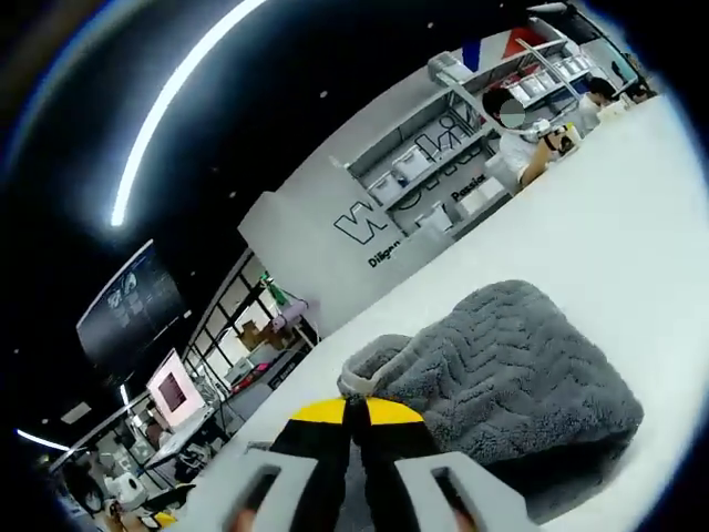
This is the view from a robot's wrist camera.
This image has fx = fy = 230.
* **depth at the point at (295, 198):** 267 cm
* **depth at the point at (277, 236):** 284 cm
* **depth at the point at (345, 231):** 259 cm
* **depth at the point at (329, 213):** 262 cm
* **depth at the point at (301, 296):** 292 cm
* **depth at the point at (267, 262):** 292 cm
* **point-to-point distance the point at (345, 231)–the point at (301, 296):** 100 cm
